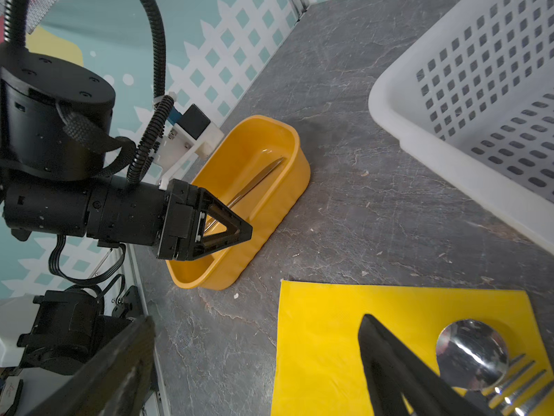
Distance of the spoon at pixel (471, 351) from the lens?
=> 0.176 metres
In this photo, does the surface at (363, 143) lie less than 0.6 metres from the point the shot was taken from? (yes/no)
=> yes
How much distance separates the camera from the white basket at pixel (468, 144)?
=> 0.240 metres
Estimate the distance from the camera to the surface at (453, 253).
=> 0.217 metres
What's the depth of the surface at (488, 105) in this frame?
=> 0.233 metres
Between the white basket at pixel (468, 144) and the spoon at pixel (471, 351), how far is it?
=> 0.169 metres
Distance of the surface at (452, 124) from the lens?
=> 0.234 metres
